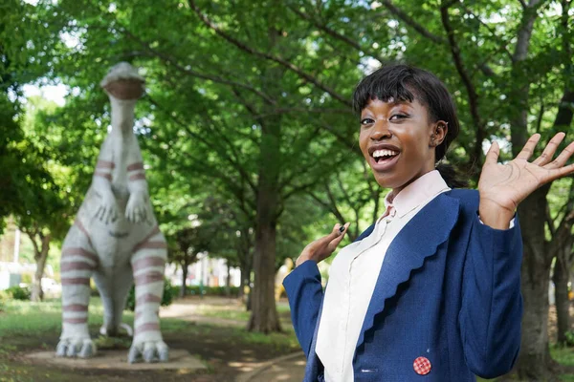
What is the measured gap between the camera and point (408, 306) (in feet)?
4.80

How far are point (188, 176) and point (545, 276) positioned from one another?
7135 mm

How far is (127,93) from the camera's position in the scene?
24.2 ft

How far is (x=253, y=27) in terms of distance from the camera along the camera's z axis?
344 inches

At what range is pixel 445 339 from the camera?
1.44 metres

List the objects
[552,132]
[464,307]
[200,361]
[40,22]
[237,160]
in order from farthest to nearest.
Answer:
[237,160]
[200,361]
[552,132]
[40,22]
[464,307]

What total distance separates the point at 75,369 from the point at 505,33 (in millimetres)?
5483

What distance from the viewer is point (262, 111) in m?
11.0

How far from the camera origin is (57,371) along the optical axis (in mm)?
6199

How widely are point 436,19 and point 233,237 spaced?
45.5 feet

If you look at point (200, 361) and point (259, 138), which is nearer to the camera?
point (200, 361)

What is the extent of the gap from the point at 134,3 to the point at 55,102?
3180 mm

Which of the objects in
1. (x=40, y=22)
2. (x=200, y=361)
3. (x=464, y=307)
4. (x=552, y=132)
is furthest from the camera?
(x=200, y=361)

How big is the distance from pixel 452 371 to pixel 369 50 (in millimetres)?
6945

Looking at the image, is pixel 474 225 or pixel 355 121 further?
pixel 355 121

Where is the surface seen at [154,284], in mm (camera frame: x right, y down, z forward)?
(-1498, 1055, 7395)

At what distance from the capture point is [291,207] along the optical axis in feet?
58.2

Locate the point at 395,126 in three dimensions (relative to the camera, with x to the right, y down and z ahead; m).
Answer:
(0.27, -0.16, 1.63)

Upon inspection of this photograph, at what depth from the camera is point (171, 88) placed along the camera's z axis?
11.2 m

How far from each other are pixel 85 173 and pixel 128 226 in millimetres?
4188

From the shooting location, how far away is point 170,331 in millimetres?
11695

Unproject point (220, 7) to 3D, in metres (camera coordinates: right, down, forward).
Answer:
(-0.77, -2.13, 7.55)

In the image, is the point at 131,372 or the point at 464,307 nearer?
the point at 464,307
